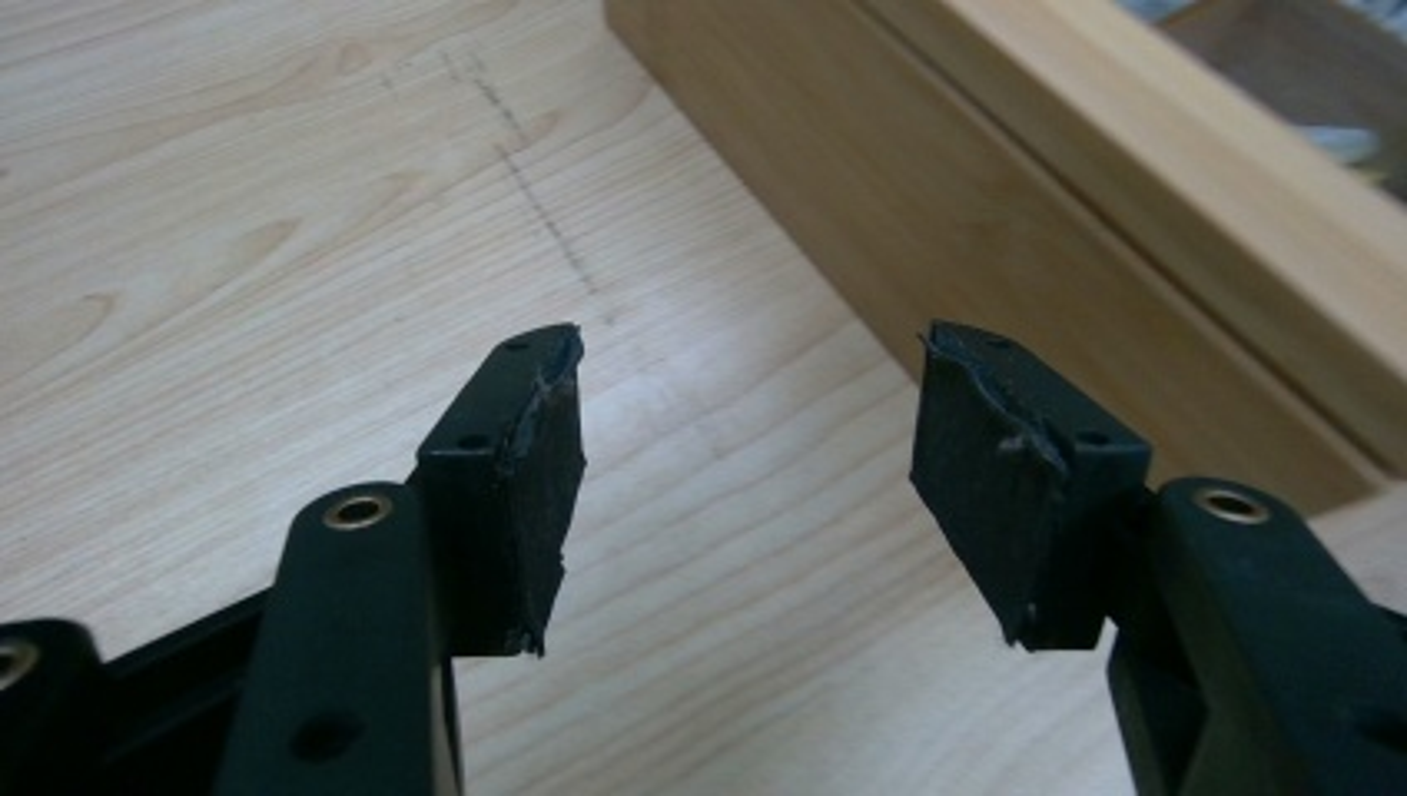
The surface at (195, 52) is 0.0 centimeters above the table.
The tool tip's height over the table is 6.1 centimeters.
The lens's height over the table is 16.2 centimeters.
